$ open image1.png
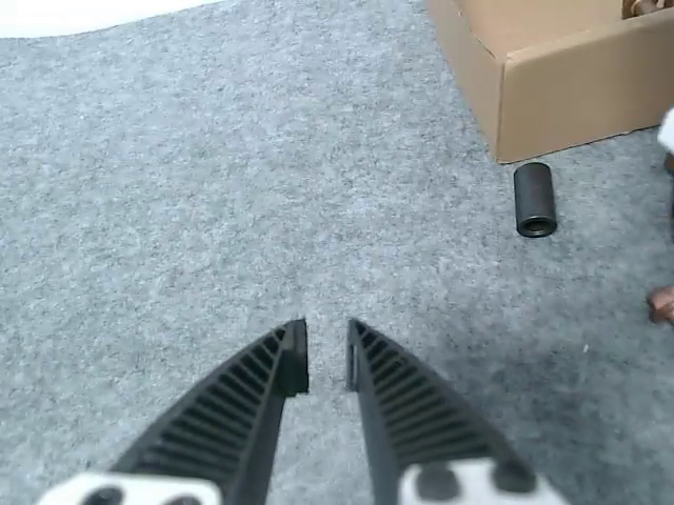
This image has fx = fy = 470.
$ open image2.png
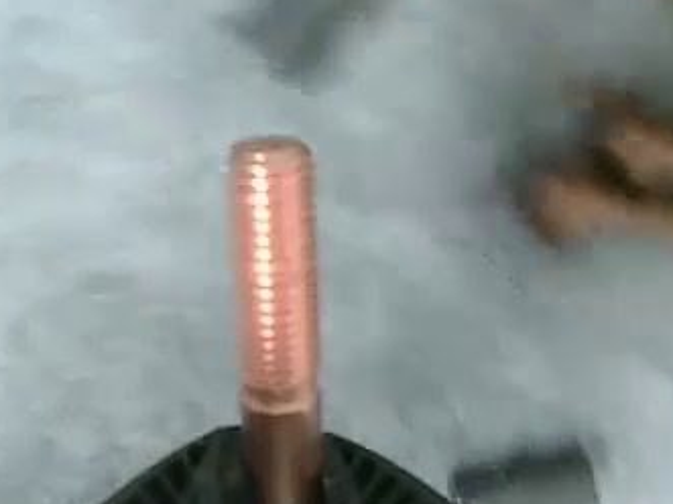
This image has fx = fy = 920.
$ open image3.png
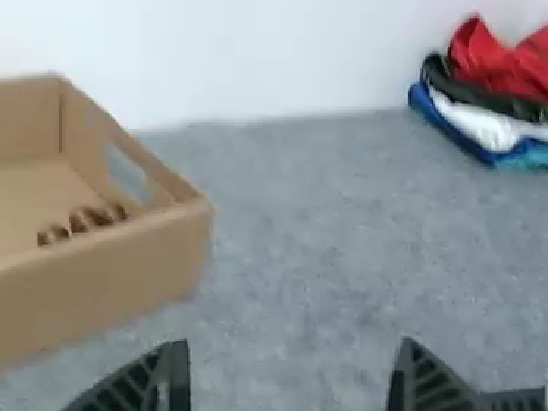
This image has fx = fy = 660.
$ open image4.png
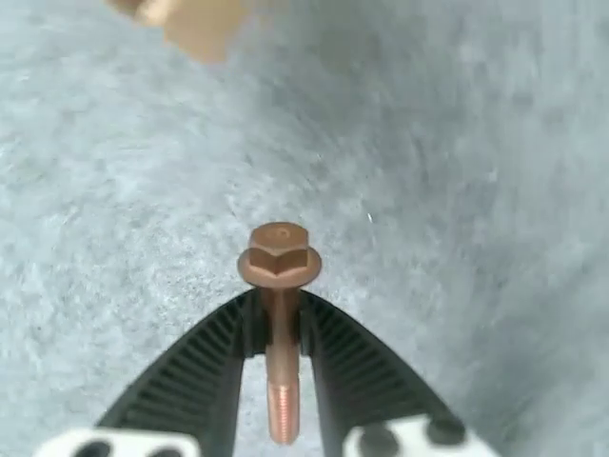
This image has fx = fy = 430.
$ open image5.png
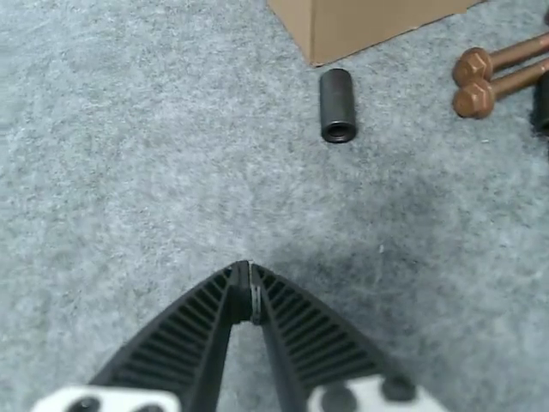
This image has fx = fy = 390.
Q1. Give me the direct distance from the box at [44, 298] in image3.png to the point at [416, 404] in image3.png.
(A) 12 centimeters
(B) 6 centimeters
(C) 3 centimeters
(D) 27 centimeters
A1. D

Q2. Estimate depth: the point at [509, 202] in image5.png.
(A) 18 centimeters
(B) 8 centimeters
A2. A

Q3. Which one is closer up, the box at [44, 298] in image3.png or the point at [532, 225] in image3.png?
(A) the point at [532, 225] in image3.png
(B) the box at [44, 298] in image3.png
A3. B

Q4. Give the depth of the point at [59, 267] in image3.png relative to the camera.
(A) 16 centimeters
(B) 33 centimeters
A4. B

